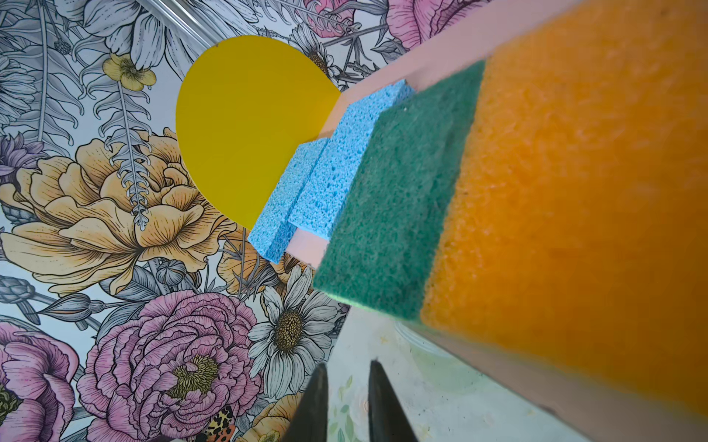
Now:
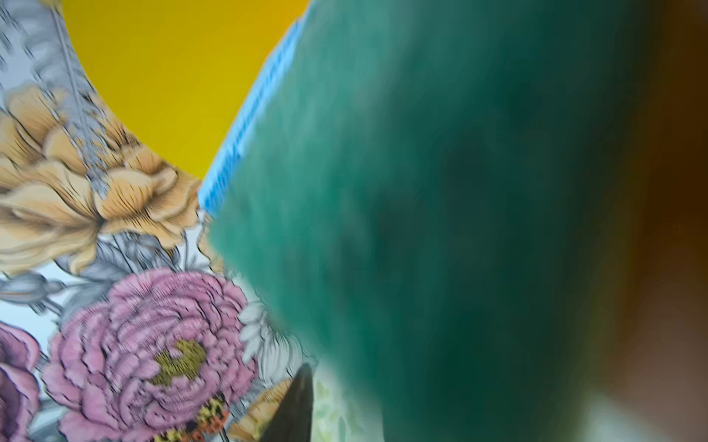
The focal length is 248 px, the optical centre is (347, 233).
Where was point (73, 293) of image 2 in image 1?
[111, 312]
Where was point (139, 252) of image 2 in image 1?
[168, 276]
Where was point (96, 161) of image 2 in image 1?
[140, 199]
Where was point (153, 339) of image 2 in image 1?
[174, 354]
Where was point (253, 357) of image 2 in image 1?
[260, 373]
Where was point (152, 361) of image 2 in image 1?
[171, 374]
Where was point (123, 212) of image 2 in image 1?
[158, 242]
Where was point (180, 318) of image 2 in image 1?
[198, 335]
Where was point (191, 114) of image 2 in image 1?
[246, 185]
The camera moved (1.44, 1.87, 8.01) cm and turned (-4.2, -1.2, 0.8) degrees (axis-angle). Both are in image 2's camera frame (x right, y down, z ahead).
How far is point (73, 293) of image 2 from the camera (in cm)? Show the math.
Same point in image 1: (111, 312)
Lens distortion: small
Corrected for the turn = (111, 312) rotated by (4.2, 1.2, -0.8) degrees = (126, 294)
Shift in x = 126 - 73 = 53 px
Pixels from centre = 126 - 347 = -221 px
Depth = (focal length * move right - pixels from centre * move ahead) / shift = (248 * 1.44 - (-221) * 8.01) / 53 = (357.12 - (-1770.21)) / 53 = 2127.33 / 53 = 40.1 cm
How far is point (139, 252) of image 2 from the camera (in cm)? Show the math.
Same point in image 1: (168, 276)
Lens distortion: small
Corrected for the turn = (168, 276) rotated by (4.2, 1.2, -0.8) degrees = (178, 259)
Shift in x = 178 - 139 = 39 px
Pixels from centre = 178 - 347 = -169 px
Depth = (focal length * move right - pixels from centre * move ahead) / shift = (248 * 1.44 - (-169) * 8.01) / 39 = (357.12 - (-1353.69)) / 39 = 1710.81 / 39 = 43.9 cm
